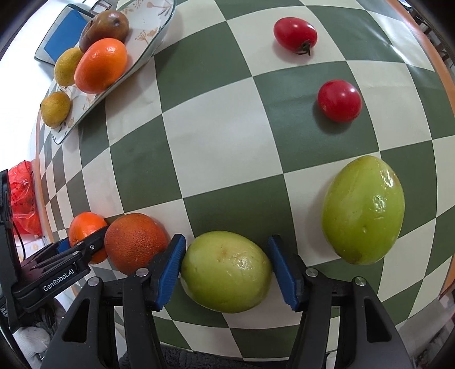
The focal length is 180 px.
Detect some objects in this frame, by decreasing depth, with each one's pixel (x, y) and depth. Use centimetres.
1. brown fruit: [131, 241]; 10.0 cm
2. red cherry tomato: [339, 100]; 7.6 cm

